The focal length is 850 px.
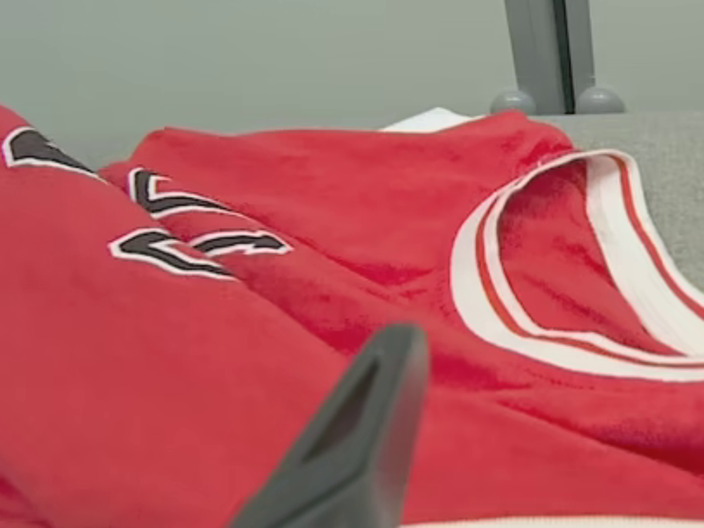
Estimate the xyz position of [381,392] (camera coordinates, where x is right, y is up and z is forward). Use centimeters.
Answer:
(0.3, -1.4, 9.5)

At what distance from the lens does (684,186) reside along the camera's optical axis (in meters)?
0.300

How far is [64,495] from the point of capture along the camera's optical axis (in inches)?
8.35

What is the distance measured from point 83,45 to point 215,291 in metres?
0.617

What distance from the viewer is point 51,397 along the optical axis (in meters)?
0.234

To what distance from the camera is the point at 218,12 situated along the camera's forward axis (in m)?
0.734

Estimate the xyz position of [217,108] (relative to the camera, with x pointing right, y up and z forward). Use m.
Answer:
(-0.108, 0.133, 0.789)

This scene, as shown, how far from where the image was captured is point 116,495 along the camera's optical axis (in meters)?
0.207

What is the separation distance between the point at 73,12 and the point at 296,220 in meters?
0.558

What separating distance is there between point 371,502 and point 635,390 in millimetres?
114

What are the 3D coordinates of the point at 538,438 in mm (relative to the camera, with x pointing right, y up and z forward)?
(39, -37, 180)

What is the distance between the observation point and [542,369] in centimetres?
20.8

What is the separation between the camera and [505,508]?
175mm

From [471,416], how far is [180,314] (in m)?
0.084

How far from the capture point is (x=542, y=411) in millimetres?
188

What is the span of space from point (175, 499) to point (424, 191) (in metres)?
0.146

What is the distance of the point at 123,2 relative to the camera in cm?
76.0
